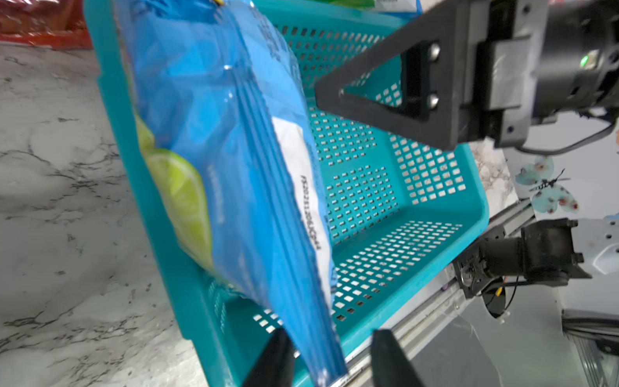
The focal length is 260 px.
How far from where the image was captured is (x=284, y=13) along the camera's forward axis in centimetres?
22.3

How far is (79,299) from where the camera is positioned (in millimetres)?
206

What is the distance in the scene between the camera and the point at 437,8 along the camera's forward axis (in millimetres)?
106

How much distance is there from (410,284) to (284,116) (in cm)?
19.6

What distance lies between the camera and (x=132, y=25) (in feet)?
0.297

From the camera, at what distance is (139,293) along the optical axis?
0.223 m

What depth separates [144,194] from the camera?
14.7 centimetres

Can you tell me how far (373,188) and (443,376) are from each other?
0.273m

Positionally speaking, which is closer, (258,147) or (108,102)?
(258,147)

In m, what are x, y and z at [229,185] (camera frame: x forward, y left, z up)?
(0.084, 0.024, 0.002)

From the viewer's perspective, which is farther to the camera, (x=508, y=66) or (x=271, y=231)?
(x=508, y=66)

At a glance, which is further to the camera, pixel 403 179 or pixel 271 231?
pixel 403 179

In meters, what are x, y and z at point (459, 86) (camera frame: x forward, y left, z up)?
(0.115, -0.069, 0.046)

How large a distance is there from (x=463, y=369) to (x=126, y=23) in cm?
52.0

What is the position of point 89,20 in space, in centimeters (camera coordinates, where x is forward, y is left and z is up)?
(15.1, 11.6, 8.7)

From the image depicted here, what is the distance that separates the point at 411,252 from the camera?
0.285m

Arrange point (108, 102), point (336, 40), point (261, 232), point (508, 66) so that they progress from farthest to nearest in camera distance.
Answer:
point (336, 40) → point (108, 102) → point (508, 66) → point (261, 232)

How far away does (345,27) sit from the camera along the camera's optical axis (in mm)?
267

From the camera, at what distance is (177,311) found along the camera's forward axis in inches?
5.66

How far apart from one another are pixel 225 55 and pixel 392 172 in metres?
0.344

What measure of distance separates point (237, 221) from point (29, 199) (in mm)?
215

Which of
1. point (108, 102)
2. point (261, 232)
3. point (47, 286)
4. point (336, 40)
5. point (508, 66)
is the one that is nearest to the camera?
point (261, 232)

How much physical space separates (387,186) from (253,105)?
333 mm
